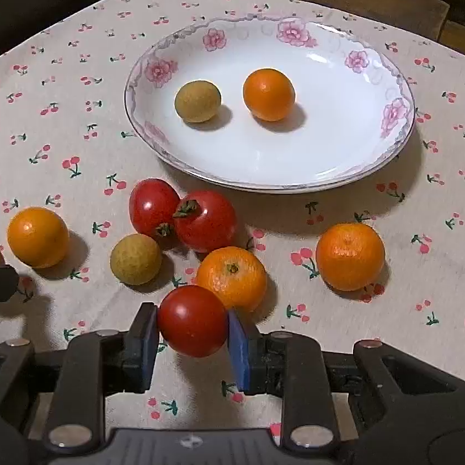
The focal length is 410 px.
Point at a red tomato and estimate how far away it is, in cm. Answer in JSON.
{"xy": [193, 324], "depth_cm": 13.3}
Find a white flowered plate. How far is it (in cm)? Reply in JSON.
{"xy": [350, 120], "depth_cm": 25.2}
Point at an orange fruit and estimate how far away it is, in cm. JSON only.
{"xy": [350, 252], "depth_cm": 17.9}
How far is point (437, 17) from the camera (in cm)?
36.4
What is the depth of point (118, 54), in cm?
33.8
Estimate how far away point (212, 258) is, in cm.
19.2
